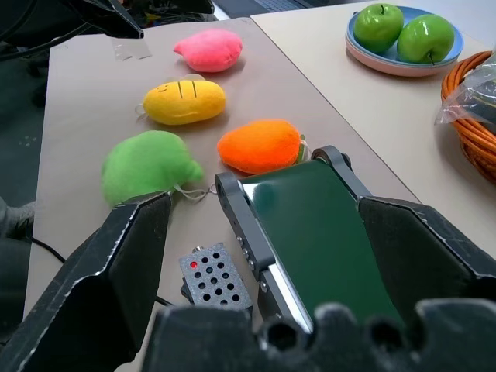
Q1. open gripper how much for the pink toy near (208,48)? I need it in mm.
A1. About 97 millimeters, judging by the image.

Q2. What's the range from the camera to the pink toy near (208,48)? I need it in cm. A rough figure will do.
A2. Roughly 45 centimeters from the viewpoint.

